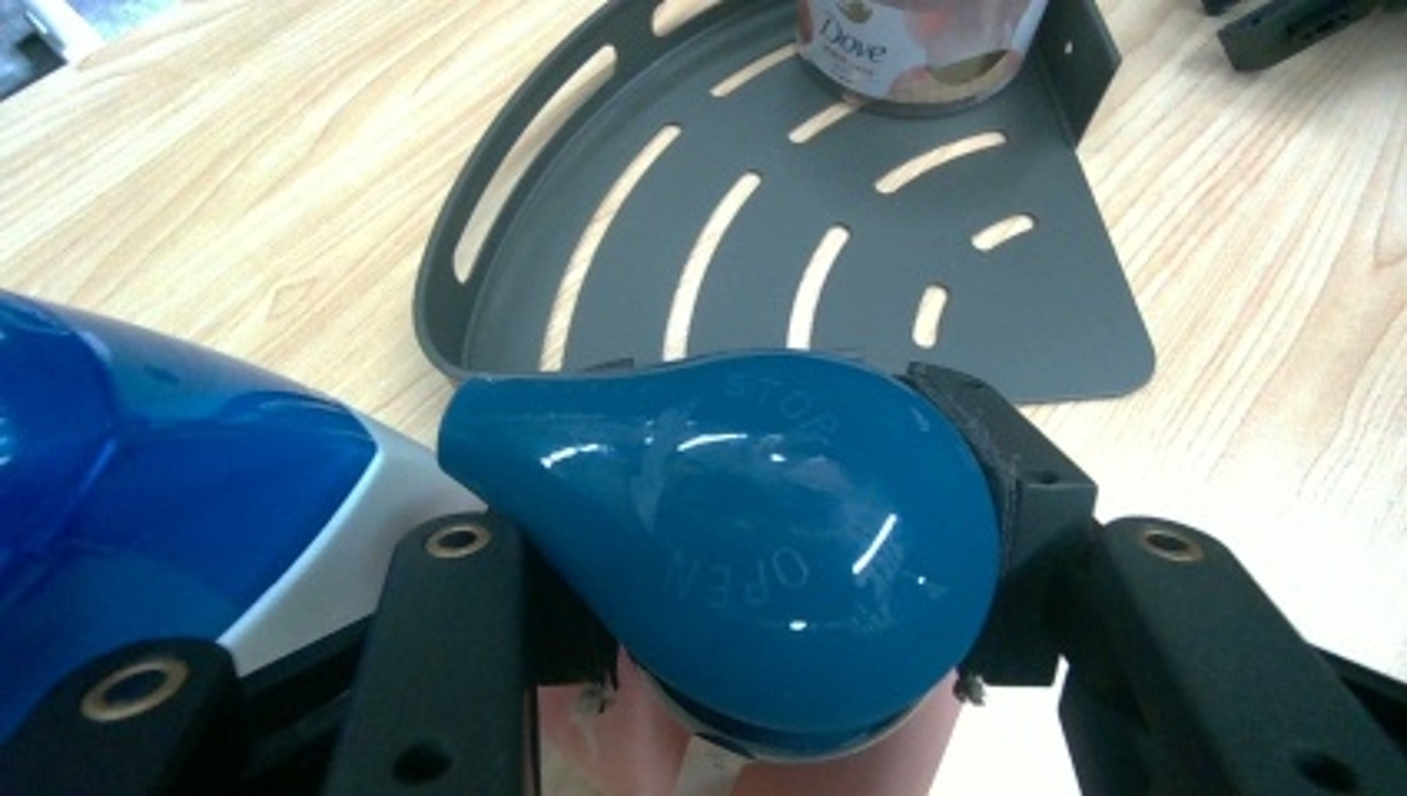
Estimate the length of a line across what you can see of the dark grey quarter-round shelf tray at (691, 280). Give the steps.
Physical size ≈ 22.0 cm
Edges: (449, 200), (1093, 200)
Size in the image = 1093 - 449 = 644 px
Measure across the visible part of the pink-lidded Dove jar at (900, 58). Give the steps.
Physical size ≈ 8.2 cm
Edges: (801, 58), (1023, 58)
Size in the image = 1023 - 801 = 222 px
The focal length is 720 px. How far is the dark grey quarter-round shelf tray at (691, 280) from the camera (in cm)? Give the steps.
Distance = focal length × physical size / size in the image = 720 × 22.0 / 644 = 24.6 cm
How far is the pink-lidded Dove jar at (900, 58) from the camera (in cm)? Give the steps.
Distance = focal length × physical size / size in the image = 720 × 8.2 / 222 = 26.6 cm
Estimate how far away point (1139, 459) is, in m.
0.213
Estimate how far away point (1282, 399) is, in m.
0.219
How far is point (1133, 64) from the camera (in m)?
0.287
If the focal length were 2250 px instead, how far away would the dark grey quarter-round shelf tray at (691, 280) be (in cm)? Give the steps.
Distance = focal length × physical size / size in the image = 2250 × 22.0 / 644 = 76.9 cm
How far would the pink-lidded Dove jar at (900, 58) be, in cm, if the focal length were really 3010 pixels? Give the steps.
Distance = focal length × physical size / size in the image = 3010 × 8.2 / 222 = 111.2 cm
